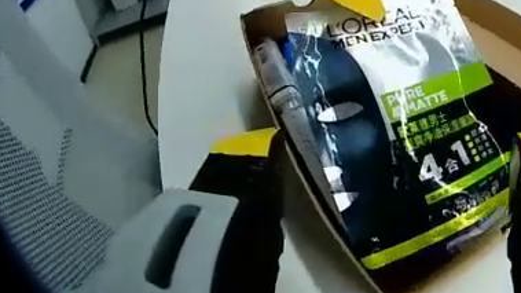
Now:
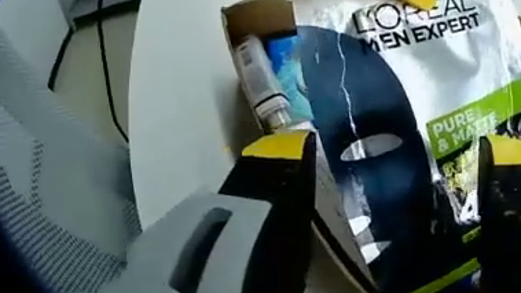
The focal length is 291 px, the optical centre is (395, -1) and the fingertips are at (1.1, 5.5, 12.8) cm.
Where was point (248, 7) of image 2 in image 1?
[264, 13]
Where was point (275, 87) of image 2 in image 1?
[287, 80]
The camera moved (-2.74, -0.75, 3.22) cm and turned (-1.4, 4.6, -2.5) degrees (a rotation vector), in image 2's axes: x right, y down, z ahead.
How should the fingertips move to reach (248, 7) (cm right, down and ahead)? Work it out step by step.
In image 1: (264, 13)
Lens distortion: too large to triangulate
Depth ≈ 24.8 cm
Right of the camera ≈ -13.8 cm
Down from the camera ≈ 0.8 cm
Offset = (right, down, depth) − fingertips = (-13.8, 0.8, 24.8) − (1.1, 5.5, 12.8) = (-14.9, -4.7, 12.0) cm
If I closed now, would that point be between the fingertips? no
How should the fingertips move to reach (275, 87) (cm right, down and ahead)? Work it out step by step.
In image 1: (287, 80)
Lens distortion: too large to triangulate
Depth ≈ 21.0 cm
Right of the camera ≈ -9.5 cm
Down from the camera ≈ 7.0 cm
Offset = (right, down, depth) − fingertips = (-9.5, 7.0, 21.0) − (1.1, 5.5, 12.8) = (-10.6, 1.5, 8.2) cm
If I closed now, would that point be between the fingertips? no
